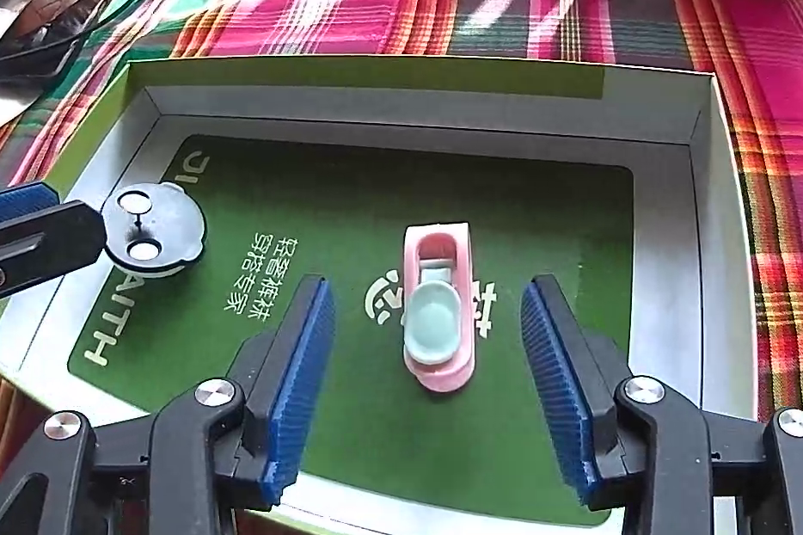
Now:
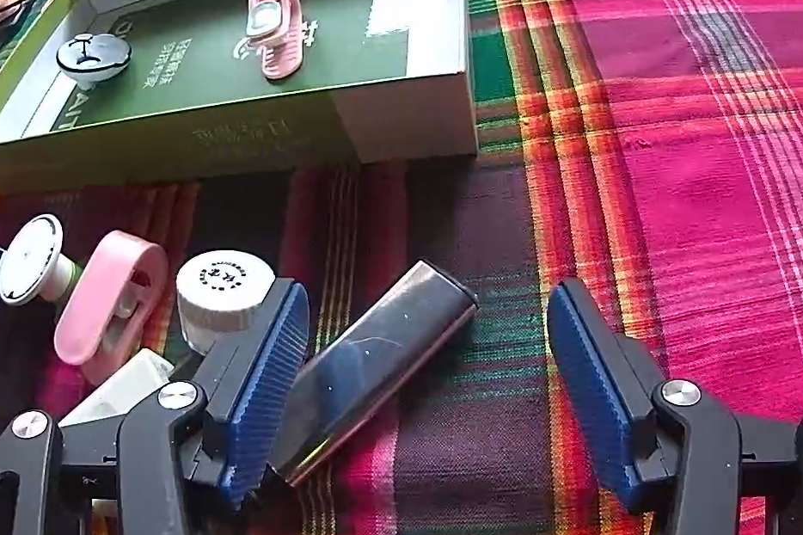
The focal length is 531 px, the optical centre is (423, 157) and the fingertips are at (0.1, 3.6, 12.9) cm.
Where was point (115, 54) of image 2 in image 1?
[184, 241]
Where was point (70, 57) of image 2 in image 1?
[119, 231]
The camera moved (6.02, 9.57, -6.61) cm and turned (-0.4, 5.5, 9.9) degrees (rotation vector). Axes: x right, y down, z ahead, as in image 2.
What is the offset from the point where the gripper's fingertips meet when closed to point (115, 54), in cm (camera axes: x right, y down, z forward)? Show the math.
In image 1: (184, 241)
Lens distortion: too large to triangulate
Depth ≈ 23.3 cm
Right of the camera ≈ -15.6 cm
Down from the camera ≈ -5.2 cm
From the fingertips = (right, down, depth) - fingertips = (-15.6, -5.2, 23.3) - (0.1, 3.6, 12.9) = (-15.7, -8.8, 10.4) cm
Between the fingers? no
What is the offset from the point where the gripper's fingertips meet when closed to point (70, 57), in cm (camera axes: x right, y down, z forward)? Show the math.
In image 1: (119, 231)
Lens distortion: too large to triangulate
Depth ≈ 22.2 cm
Right of the camera ≈ -17.8 cm
Down from the camera ≈ -5.1 cm
From the fingertips = (right, down, depth) - fingertips = (-17.8, -5.1, 22.2) - (0.1, 3.6, 12.9) = (-17.9, -8.7, 9.3) cm
Between the fingers? no
